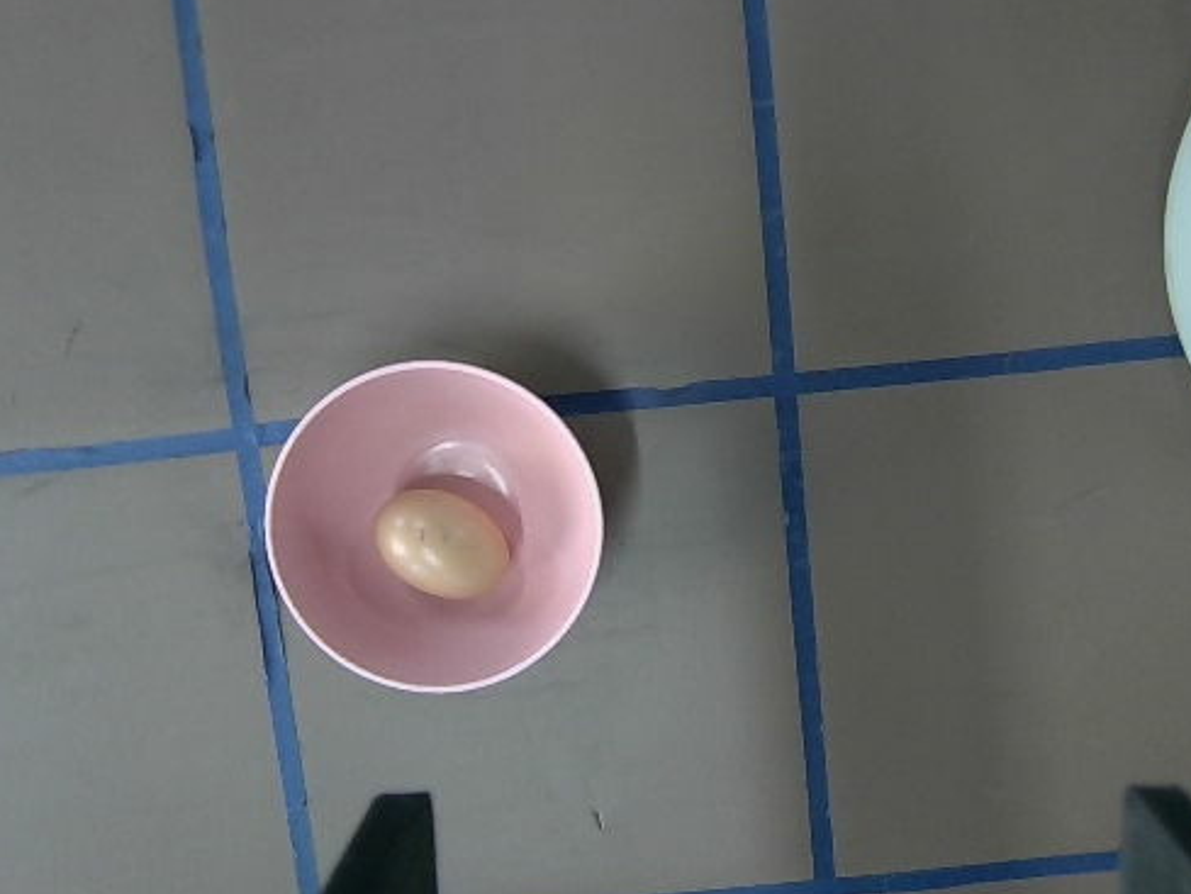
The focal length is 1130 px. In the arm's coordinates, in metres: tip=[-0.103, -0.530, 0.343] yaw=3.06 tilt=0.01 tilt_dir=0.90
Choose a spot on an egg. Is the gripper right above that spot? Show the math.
Egg: at (437, 537)
Where the gripper would land: (716, 454)
Gap right in the image ~ -0.118 m
Gap up in the image ~ -0.029 m
Image right, in the arm's axes = (cos(yaw), sin(yaw)) = (cos(3.06), sin(3.06)) = (-0.997, 0.082)
Image up, in the arm's axes = (-sin(yaw), cos(yaw)) = (-0.082, -0.997)
Move = gap right * image right + gap up * image up = -0.118 * (-0.997, 0.082) + (-0.029) * (-0.082, -0.997) = (0.120, 0.019) m
Goal = tip + move = (-0.103, -0.530) + (0.120, 0.019) = (0.017, -0.511) m
Distance to move = sqrt(0.120**2 + 0.019**2) = 0.121 m
Lined up (within 0.02 m)? 0.121 >= 0.02, so no
